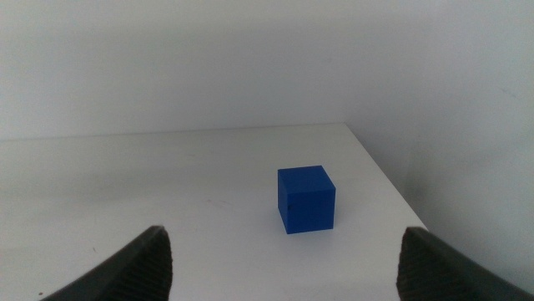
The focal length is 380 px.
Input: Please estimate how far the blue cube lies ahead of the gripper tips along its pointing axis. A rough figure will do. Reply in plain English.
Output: I'd say 25 cm.
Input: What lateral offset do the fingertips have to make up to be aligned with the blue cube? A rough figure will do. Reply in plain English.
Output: It's 3 cm to the right.
